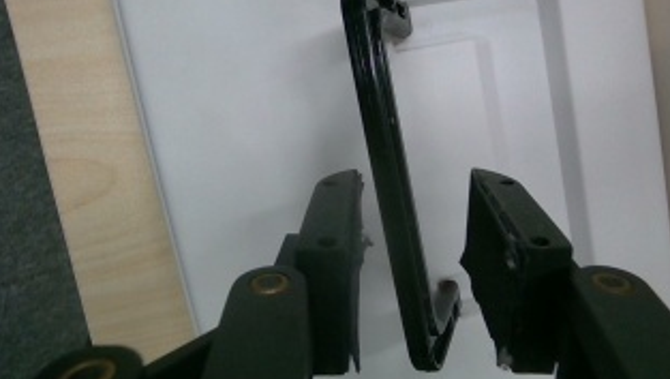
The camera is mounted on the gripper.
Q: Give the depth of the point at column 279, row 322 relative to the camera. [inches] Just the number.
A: 2.5
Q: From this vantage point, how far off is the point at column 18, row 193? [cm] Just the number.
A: 83.0
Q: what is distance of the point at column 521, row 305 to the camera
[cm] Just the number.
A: 7.6
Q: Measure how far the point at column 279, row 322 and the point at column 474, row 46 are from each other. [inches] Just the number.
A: 5.1
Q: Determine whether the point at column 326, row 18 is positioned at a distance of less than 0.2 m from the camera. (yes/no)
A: Yes.
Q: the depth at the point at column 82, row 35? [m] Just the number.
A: 0.167
